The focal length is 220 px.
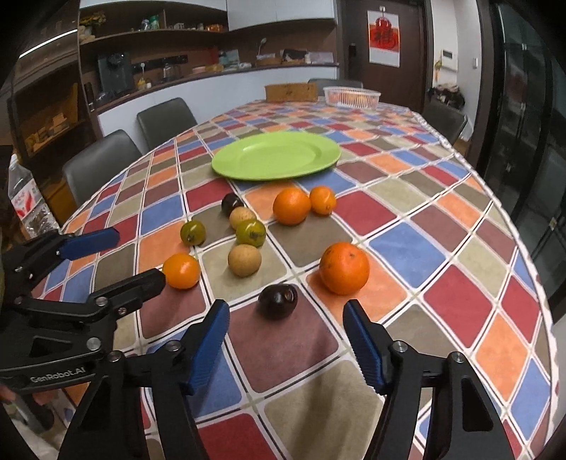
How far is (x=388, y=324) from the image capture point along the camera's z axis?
0.474 ft

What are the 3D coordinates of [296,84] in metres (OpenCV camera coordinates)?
(0.046, -0.753, 0.830)

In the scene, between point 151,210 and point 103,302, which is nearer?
point 103,302

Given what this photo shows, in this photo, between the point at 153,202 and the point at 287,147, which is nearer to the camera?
the point at 153,202

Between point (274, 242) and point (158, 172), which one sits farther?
point (158, 172)

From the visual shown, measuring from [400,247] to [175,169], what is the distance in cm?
42.1

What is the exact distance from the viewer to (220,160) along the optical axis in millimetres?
340

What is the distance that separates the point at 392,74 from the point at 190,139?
227.5cm

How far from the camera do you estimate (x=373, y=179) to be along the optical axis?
29.5 cm

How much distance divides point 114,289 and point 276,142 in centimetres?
39.8

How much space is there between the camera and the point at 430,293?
0.158m

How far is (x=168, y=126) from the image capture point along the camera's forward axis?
0.955 m

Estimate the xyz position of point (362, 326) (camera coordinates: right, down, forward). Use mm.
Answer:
(35, 38, 91)

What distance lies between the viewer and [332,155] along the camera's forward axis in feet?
1.050

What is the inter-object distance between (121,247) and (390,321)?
31.3 cm

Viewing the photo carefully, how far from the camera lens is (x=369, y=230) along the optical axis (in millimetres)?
218

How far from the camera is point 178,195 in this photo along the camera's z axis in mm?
304
